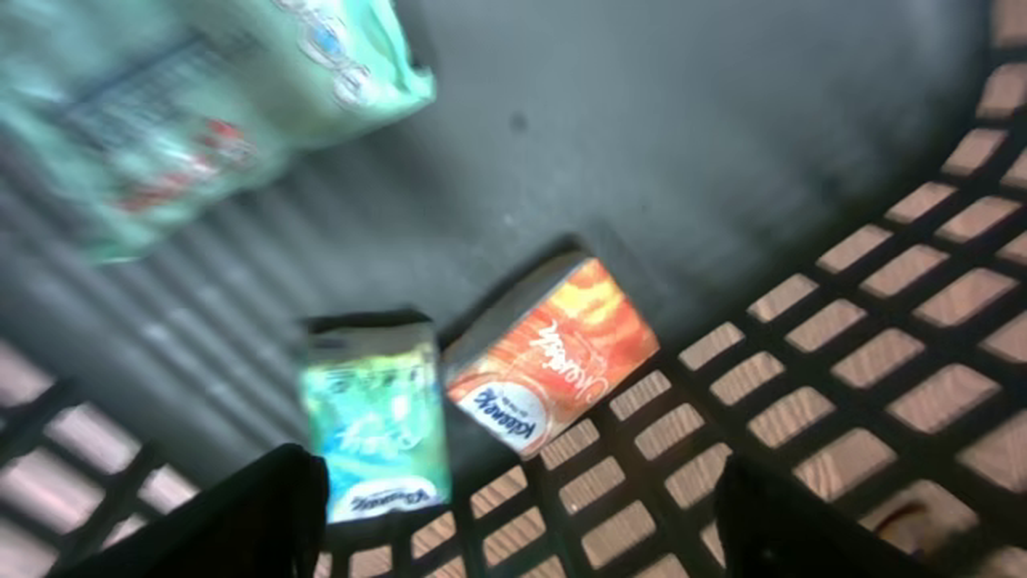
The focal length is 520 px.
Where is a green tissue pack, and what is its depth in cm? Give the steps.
Location: (373, 421)
Opposite edges: (360, 326), (391, 511)
Span in the image = √((391 - 360)² + (511 - 326)²) = 188 px
True span ≈ 7.5 cm
Depth = focal length × true span / span in the image = 520 × 7.5 / 188 = 20.7 cm
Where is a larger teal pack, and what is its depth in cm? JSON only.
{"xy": [193, 97], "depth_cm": 14.4}
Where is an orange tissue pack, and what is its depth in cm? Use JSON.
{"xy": [551, 352], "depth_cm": 20.0}
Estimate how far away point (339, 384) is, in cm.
18.7
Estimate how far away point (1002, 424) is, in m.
0.145
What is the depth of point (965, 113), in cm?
21.6
